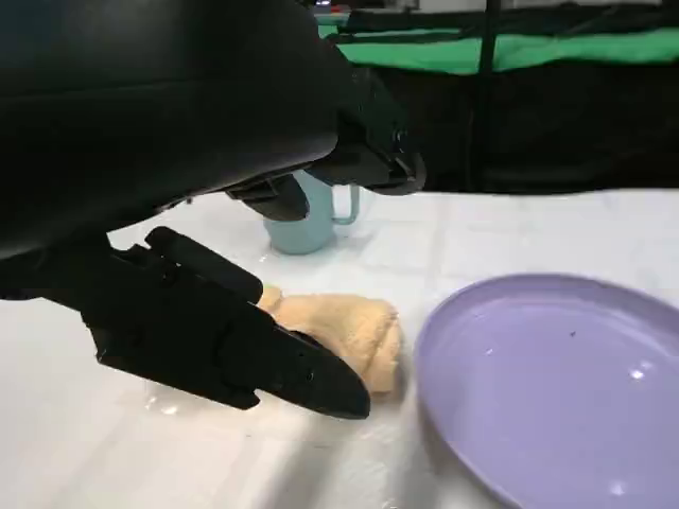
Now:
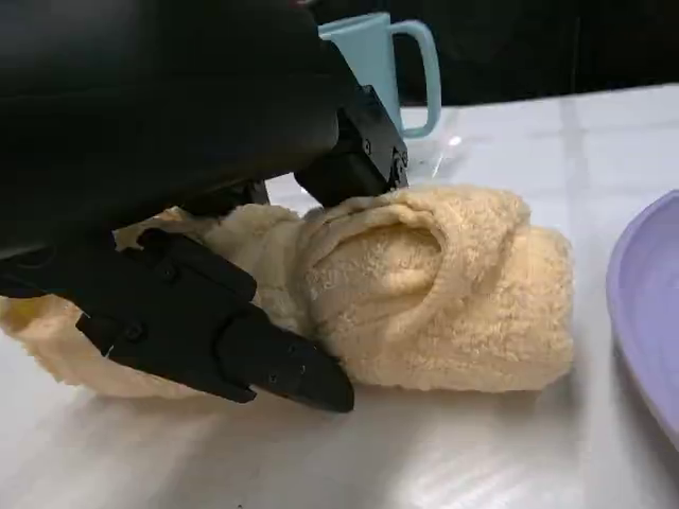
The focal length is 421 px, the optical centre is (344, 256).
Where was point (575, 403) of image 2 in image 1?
[401, 388]
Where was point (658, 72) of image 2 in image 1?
[525, 158]
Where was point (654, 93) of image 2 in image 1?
[495, 200]
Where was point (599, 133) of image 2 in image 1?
[456, 228]
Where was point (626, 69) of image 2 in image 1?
[505, 152]
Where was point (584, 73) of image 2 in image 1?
[476, 150]
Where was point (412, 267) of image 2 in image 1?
[332, 328]
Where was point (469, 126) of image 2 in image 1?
[380, 207]
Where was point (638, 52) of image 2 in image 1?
[512, 142]
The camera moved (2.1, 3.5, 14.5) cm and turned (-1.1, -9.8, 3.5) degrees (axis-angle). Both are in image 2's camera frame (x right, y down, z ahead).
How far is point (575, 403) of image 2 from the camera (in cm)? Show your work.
Same point in image 1: (401, 388)
Lens distortion: small
With the camera's turn undone = (401, 388) rotated by (1.1, 9.8, -3.5) degrees = (484, 378)
Shift in x = 484 - 575 = -91 px
Pixels from centre = 484 - 344 = 140 px
Depth = (focal length · move right - pixels from centre · move ahead) / shift = (421 · 2.1 - 140 · 14.5) / (-91) = (884.1 - 2030) / (-91) = -1145.9 / (-91) = 12.6 cm
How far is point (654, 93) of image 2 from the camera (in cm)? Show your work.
Same point in image 1: (495, 200)
Lens distortion: small
With the camera's turn undone = (495, 200) rotated by (1.1, 9.8, -3.5) degrees = (579, 175)
Shift in y = 175 - 93 = 82 px
Pixels from centre = 175 - 256 = -81 px
Depth = (focal length · move down - pixels from centre · move ahead) / shift = (421 · 3.5 - (-81) · 14.5) / 82 = (1473.5 - (-1174.5)) / 82 = 2648 / 82 = 32.3 cm
